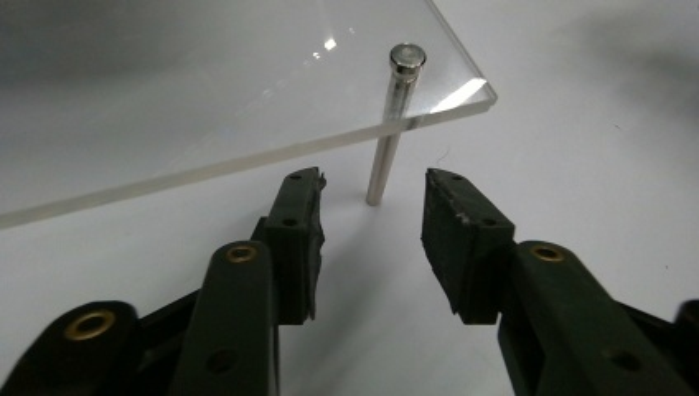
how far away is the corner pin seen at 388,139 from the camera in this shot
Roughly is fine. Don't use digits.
ten centimetres
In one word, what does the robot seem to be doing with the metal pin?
Grasping
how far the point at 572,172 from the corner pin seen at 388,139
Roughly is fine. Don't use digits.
twelve centimetres
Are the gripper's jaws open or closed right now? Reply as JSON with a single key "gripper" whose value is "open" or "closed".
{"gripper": "open"}
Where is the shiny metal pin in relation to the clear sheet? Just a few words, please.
Through the sheet, near its corner
